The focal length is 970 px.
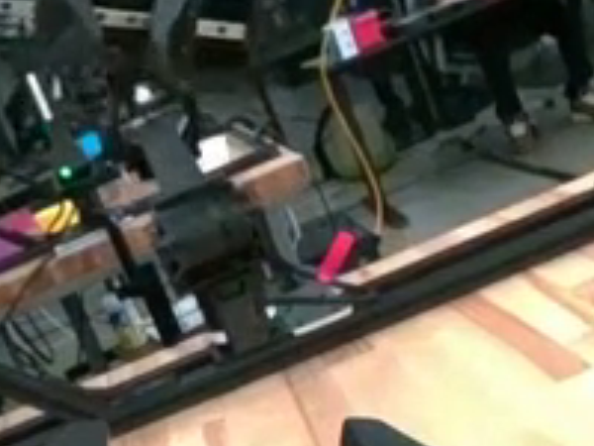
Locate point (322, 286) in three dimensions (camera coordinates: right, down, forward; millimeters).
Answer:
(18, 54, 820)

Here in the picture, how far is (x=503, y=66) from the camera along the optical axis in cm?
436.3

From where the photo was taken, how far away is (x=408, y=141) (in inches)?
172.06

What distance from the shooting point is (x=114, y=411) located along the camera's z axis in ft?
2.49

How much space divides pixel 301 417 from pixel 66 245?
1172 millimetres

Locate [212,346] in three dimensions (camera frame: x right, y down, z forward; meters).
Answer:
(-0.073, 0.104, 0.812)

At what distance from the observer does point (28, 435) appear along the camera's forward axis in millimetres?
785

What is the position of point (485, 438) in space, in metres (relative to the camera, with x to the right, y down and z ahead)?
(0.102, 0.119, 0.548)

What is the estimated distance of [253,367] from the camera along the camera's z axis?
2.512 ft

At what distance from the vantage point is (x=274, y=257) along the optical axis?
0.81m

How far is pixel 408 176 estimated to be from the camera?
14.722 ft

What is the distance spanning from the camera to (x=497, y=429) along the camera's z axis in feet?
1.82

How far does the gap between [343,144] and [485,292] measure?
3.47 m

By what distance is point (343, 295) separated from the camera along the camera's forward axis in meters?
0.81
